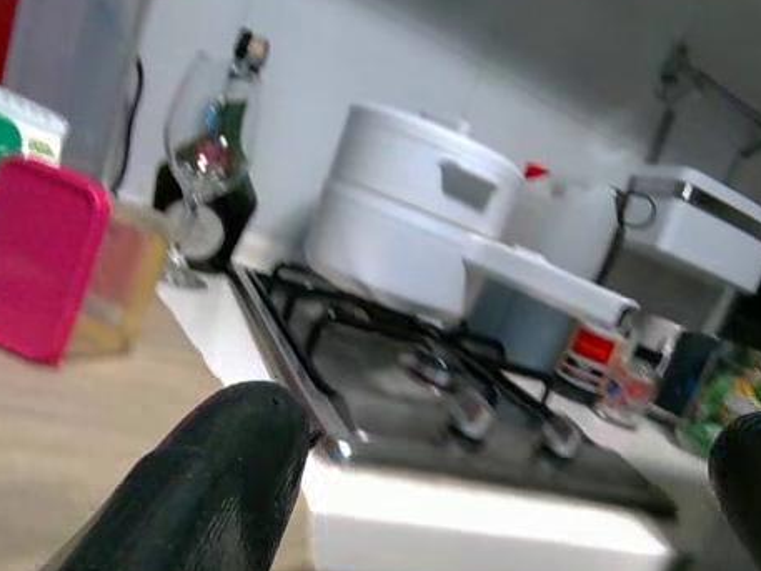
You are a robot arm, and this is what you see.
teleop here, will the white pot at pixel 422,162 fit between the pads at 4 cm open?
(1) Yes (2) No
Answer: (2)
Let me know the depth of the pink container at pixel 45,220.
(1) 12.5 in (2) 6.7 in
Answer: (1)
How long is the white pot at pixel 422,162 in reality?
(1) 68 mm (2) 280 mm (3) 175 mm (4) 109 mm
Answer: (3)
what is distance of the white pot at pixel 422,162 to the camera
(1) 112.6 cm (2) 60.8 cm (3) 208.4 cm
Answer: (2)
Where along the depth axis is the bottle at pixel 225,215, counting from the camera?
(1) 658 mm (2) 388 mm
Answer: (1)
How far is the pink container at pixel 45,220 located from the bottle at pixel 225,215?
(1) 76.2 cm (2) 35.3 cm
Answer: (2)
